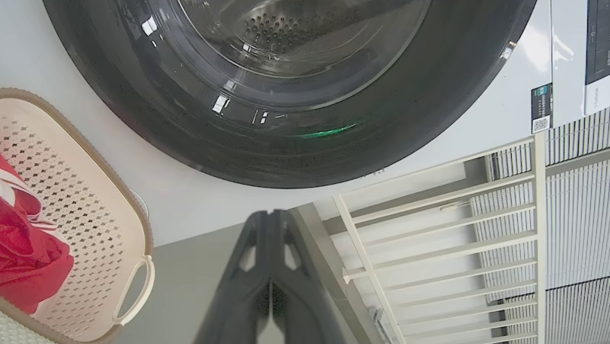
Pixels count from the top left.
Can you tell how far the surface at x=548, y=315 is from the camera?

~239.7 cm

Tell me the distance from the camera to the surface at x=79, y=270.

~54.5 cm

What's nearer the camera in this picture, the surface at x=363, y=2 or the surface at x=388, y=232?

the surface at x=363, y=2

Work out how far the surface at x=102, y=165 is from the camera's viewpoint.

~51.5 cm

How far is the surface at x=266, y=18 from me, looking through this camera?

~45.9 cm

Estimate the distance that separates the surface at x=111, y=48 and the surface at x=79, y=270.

~35.7 cm

